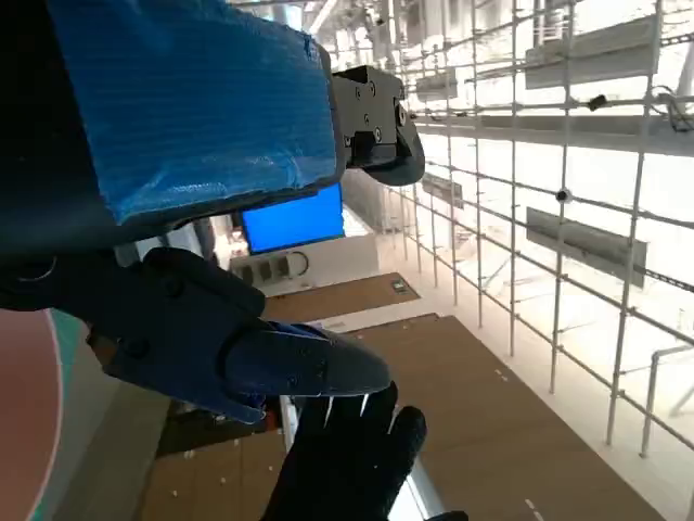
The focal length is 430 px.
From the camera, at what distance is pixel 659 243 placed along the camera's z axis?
2502 millimetres

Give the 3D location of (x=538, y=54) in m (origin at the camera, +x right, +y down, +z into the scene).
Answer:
(1.316, -1.421, 2.875)

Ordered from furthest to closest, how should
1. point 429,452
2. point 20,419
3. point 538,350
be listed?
point 538,350
point 429,452
point 20,419

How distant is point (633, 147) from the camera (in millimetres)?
2387

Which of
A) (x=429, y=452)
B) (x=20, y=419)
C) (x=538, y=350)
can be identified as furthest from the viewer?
(x=538, y=350)

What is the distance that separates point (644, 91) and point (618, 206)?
2.271 feet

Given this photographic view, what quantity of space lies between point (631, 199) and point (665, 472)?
1546 mm

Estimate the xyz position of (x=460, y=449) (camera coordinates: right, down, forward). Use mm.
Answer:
(655, 1065, 2415)

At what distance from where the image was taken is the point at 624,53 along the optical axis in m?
2.281

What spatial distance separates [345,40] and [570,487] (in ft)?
15.070

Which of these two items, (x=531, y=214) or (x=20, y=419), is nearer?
(x=20, y=419)

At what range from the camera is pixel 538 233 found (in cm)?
338.2

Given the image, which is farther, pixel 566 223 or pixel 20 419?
pixel 566 223

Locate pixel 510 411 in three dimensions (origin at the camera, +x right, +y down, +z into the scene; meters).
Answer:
(1.041, 0.939, 2.673)

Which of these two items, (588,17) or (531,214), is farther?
(531,214)

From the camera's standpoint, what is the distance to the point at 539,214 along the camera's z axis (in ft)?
10.889

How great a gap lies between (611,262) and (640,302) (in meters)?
0.306

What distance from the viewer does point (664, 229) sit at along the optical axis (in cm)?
245.1

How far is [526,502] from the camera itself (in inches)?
82.17

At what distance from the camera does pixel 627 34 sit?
2.237m

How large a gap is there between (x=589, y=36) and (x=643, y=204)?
1.036 m

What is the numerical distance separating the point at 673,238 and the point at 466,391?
153.7cm

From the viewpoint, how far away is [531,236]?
346.8cm
